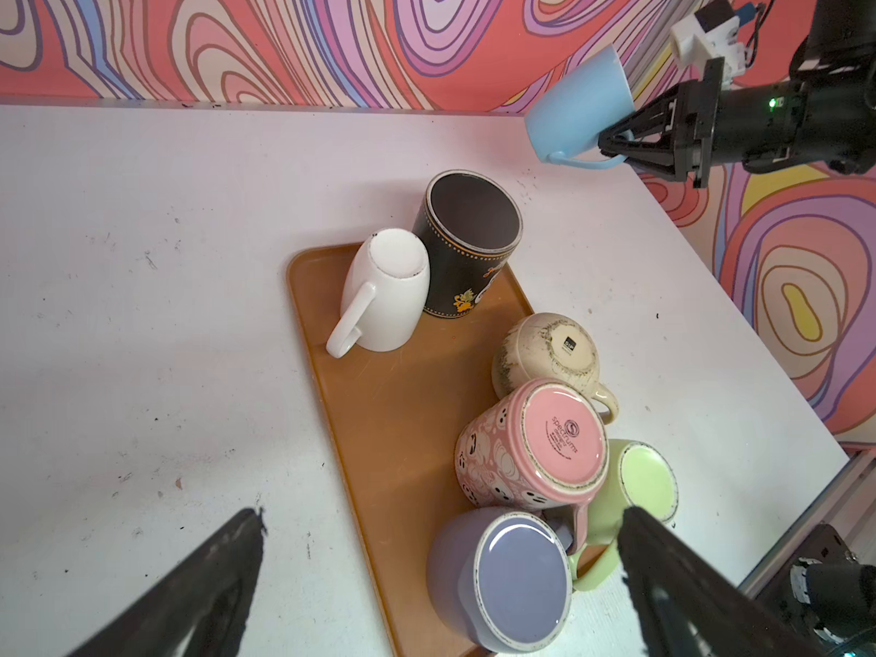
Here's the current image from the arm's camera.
What is the depth gap between the gripper fingertips and the blue mug at column 588, row 101, along the approach direction only in inches? Tell me briefly. Around 14 inches to go.
what's the in-plane offset to the blue mug at column 588, row 101 from the tool tip's line
Use inches. Tell me briefly. 6 inches right and 4 inches up, then it's aligned.
Guess how far the white mug at column 388, row 279 is from the lens. Use inches. Tell me briefly. 12 inches or so.
Is the arm lined up on the white mug at column 388, row 279, give or take 1 inch? Write 1 for yes and 0 for no. 0
For this image, determine the depth of the brown tray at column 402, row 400. Use inches. Answer in a sentence. The camera is 14 inches from the brown tray.
Left or right of the claw is the brown tray? Tell me briefly. Left, as far as I can tell.
